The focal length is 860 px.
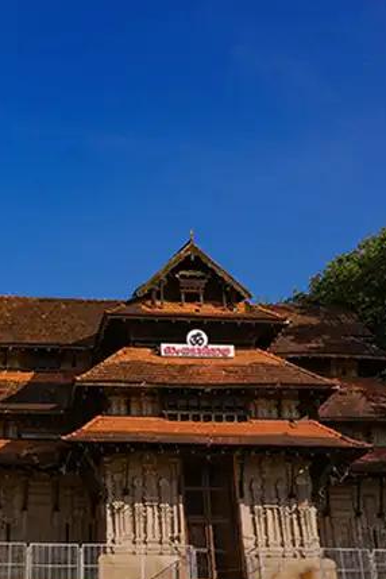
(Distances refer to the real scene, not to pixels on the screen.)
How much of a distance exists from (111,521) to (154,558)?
188 cm

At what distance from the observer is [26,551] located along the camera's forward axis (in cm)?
2447

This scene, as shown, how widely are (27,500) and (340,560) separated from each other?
39.3 ft

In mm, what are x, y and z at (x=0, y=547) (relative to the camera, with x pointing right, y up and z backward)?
(-6837, -9159, -30175)

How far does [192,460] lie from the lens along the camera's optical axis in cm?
3066

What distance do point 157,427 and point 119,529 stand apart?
151 inches

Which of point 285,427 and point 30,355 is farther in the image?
point 30,355

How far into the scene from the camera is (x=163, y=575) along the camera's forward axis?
27.3 m

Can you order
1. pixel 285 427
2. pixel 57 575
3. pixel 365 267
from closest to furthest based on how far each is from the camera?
1. pixel 57 575
2. pixel 285 427
3. pixel 365 267

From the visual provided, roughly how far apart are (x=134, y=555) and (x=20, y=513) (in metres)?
6.79

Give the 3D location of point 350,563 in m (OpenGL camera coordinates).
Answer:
(5.60, -9.76, -30.07)

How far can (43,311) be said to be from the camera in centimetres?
4283

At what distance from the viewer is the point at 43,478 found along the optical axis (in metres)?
33.0

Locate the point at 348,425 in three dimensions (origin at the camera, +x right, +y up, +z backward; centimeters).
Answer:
(671, -587, -3671)

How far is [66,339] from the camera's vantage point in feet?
130

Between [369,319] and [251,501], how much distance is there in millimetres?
22904

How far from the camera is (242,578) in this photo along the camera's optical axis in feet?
91.9

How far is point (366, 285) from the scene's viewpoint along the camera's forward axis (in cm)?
5034

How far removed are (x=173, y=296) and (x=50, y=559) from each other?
44.1 ft

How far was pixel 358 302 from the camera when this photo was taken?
5046 centimetres

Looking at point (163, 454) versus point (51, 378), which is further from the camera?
point (51, 378)

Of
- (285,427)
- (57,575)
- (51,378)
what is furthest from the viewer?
(51,378)

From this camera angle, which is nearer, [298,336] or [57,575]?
[57,575]
